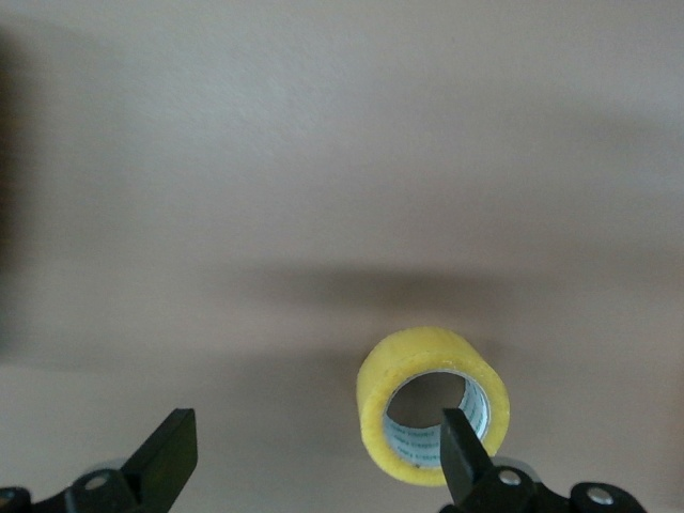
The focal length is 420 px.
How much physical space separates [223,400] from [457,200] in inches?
9.69

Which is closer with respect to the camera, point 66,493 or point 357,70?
point 66,493

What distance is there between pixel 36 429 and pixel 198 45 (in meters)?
0.325

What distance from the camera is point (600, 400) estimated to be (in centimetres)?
35.8

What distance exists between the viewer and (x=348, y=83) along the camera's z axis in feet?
0.973

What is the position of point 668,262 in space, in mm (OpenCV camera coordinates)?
(266, 1, 337)

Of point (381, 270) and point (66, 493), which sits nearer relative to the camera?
point (66, 493)

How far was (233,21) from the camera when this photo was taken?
0.933ft

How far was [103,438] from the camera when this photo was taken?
33.7 centimetres

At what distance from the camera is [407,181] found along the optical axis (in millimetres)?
313

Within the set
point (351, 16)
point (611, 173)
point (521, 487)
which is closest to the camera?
point (521, 487)

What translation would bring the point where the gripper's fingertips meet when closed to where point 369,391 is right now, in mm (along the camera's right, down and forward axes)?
(27, 31, 131)

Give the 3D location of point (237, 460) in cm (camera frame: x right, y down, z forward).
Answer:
(-9.1, 16.9, 34.9)

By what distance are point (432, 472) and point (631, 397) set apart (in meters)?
0.197

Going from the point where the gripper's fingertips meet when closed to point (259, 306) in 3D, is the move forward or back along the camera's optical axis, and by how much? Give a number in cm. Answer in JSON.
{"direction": "forward", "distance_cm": 16.0}

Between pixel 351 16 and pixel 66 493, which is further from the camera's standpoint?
pixel 351 16

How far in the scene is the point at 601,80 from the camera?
0.306m

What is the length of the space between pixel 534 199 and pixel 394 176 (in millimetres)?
112

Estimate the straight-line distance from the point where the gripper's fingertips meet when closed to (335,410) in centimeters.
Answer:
19.2

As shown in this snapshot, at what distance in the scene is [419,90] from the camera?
0.986 feet

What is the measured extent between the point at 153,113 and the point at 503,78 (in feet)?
0.836

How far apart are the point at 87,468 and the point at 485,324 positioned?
351 mm

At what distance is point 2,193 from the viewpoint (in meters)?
0.293

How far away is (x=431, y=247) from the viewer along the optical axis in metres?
0.323

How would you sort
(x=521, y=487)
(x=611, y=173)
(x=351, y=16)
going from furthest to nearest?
(x=611, y=173) > (x=351, y=16) > (x=521, y=487)

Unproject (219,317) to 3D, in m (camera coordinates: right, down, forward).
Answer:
(-0.098, 0.044, 0.324)

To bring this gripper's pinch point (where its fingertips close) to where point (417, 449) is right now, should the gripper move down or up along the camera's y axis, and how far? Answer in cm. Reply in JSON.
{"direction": "down", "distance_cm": 8.4}
